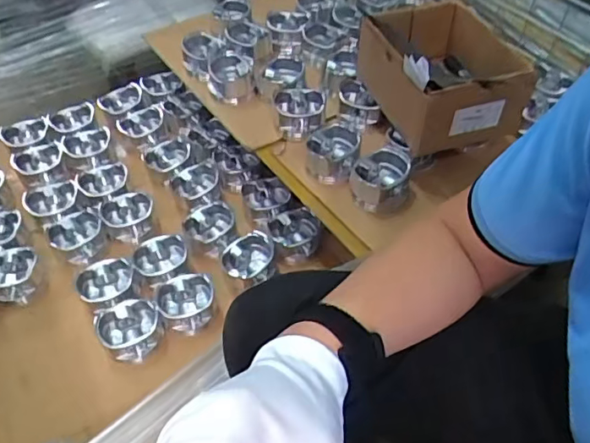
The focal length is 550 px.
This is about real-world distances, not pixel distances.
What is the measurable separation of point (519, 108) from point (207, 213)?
44.1cm

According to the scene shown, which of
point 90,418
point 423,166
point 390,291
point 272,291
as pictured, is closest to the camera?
point 390,291

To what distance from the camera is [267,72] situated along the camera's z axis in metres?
0.83

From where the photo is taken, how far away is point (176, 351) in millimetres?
708

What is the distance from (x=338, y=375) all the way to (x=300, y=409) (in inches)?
1.90

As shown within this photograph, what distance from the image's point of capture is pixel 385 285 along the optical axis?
15.28 inches

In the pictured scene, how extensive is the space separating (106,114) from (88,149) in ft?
0.24

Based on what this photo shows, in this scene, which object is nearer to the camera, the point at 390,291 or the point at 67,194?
the point at 390,291

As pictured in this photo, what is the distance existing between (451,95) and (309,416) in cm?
46.3

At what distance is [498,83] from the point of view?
0.64 metres

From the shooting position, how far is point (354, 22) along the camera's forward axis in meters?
0.94

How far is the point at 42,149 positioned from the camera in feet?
2.91

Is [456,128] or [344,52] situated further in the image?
[344,52]

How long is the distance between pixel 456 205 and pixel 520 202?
0.08m

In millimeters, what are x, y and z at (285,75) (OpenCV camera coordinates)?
(-15, -219, 820)

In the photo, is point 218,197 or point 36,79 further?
point 36,79

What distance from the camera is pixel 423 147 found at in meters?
0.67

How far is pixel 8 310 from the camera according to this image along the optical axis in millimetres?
727

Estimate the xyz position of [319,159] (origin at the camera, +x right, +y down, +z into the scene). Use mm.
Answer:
(33, -81, 715)

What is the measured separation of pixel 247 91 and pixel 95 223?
29.6 centimetres

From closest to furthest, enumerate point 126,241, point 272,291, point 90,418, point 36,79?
point 272,291, point 90,418, point 126,241, point 36,79

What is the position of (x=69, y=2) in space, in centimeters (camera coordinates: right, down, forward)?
(-37.2, -36.2, 90.2)

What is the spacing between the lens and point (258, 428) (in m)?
0.26
